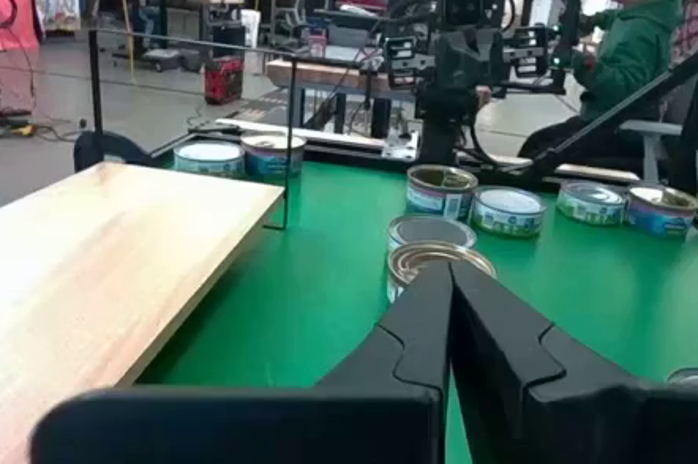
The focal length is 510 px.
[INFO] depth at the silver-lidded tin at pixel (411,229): 510 millimeters
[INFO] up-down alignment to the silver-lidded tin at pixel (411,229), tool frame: 148 millimeters down
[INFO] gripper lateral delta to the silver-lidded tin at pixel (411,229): 7 millimeters left
